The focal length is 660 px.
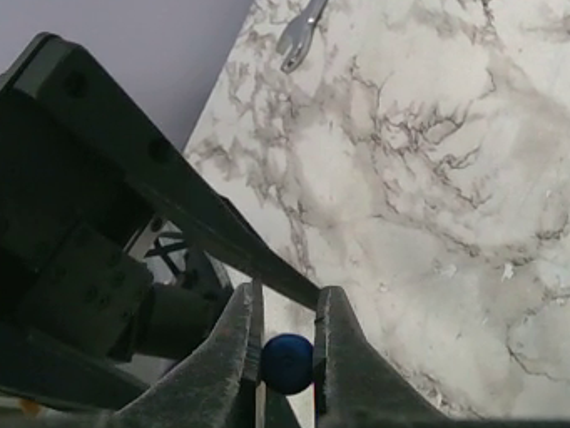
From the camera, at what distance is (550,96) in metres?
0.329

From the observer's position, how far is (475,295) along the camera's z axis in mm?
338

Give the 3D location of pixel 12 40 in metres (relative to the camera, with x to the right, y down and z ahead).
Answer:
(-0.279, -0.178, 0.690)

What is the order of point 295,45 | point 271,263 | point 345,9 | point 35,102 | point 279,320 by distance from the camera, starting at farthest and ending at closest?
point 295,45, point 345,9, point 279,320, point 271,263, point 35,102

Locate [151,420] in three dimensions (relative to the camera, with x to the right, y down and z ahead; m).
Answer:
(-0.016, 0.025, 0.079)

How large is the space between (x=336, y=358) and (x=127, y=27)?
68.0 centimetres

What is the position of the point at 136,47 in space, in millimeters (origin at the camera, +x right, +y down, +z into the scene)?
(-163, -183, 732)

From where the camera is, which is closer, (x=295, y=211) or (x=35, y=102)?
(x=35, y=102)

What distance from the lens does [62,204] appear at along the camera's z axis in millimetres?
213

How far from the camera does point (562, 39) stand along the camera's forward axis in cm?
33.2

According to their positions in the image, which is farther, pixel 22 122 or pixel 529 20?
pixel 529 20

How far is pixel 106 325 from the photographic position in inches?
9.73

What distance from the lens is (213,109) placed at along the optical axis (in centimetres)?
72.3

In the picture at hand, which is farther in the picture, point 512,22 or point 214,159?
point 214,159

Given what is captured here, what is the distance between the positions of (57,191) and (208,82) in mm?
585

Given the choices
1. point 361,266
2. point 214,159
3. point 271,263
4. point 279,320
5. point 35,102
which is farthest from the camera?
point 214,159

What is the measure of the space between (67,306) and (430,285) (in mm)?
210

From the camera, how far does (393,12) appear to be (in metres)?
0.473

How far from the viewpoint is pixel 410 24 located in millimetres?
451

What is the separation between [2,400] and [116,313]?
2.631 m

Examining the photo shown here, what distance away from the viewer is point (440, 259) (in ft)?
1.204

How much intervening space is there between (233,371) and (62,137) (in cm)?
13.2

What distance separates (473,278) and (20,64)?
0.243 meters
